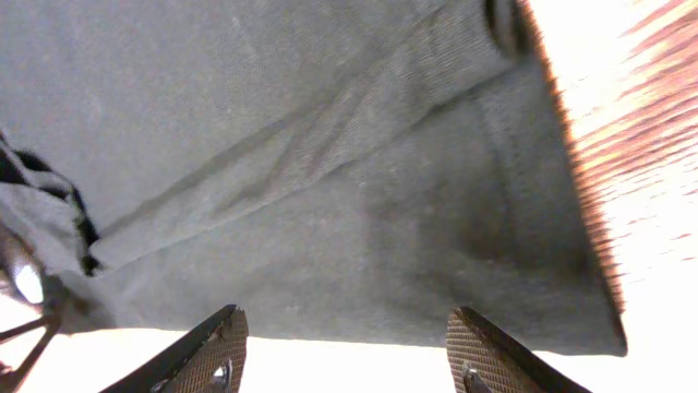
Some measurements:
Before approaching the dark cloth at pixel [307, 147], the arm must first move 0.017 m to the left and 0.027 m up.
The approach-axis offset between the TCP and the dark cloth at pixel [307, 147] is 0.071 m.
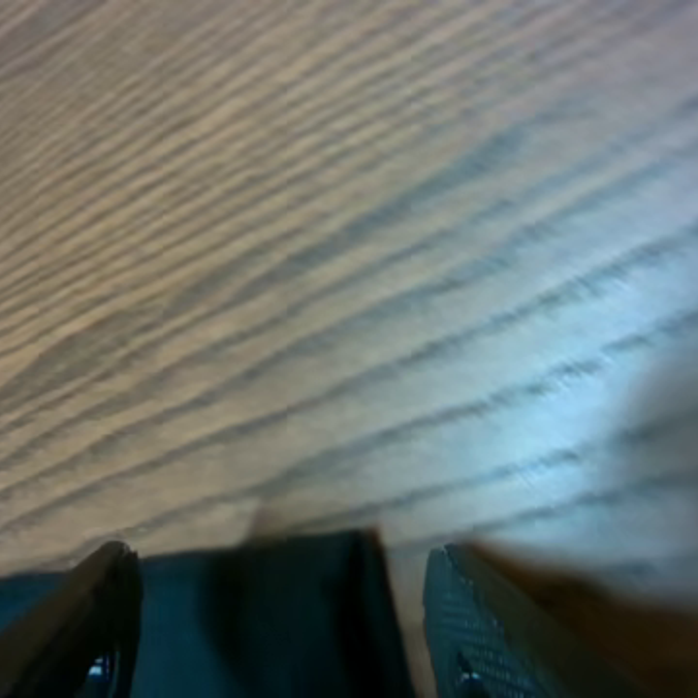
Before approaching the black fabric at pixel [268, 623], the arm must first move 0.002 m to the left and 0.022 m down.
The approach-axis offset between the TCP and the black fabric at pixel [268, 623] is 0.011 m.
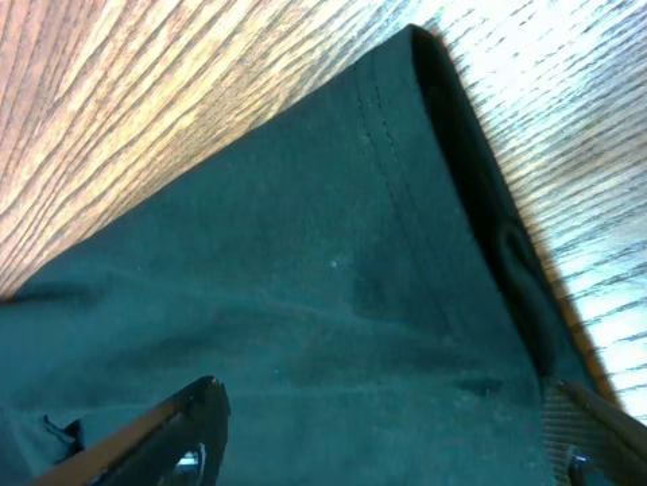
The approach-axis offset between the TCP and the black fabric at pixel [290, 278] is 0.084 m.
